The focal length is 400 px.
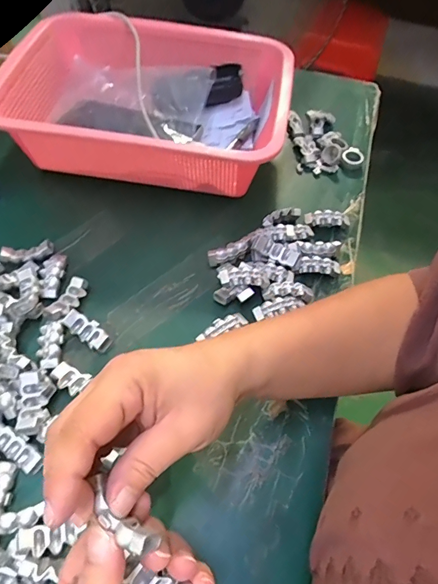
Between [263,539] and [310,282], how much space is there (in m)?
0.229

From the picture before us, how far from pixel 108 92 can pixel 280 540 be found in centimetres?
52.1

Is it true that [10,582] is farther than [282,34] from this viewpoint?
No

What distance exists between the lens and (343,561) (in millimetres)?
192

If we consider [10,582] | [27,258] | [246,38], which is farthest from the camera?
[246,38]

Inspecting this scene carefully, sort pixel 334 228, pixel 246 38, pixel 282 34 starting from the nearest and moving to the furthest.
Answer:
pixel 334 228
pixel 246 38
pixel 282 34

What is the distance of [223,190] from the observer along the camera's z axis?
17.40 inches

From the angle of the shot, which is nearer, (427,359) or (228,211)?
(427,359)

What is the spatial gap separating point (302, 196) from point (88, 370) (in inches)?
11.99

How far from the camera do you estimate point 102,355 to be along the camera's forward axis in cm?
34.7

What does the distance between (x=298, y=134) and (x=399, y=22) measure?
1778 mm

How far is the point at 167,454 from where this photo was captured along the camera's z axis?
20.1 centimetres

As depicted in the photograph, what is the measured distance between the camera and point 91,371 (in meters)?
0.339

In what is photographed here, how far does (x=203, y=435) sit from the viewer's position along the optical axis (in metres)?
0.210

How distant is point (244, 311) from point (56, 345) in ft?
0.547

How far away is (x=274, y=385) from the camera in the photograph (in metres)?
0.261

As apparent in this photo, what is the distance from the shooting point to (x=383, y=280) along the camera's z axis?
1.008ft

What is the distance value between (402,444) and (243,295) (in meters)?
0.192

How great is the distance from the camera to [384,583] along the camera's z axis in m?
0.167

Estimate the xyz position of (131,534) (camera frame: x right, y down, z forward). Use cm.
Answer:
(-4.1, 11.4, 18.2)

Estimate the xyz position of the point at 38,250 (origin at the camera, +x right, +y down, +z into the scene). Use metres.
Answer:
(-0.176, -0.039, 0.397)

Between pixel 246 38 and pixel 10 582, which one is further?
pixel 246 38

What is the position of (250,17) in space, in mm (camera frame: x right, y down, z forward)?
(53, -452, 695)
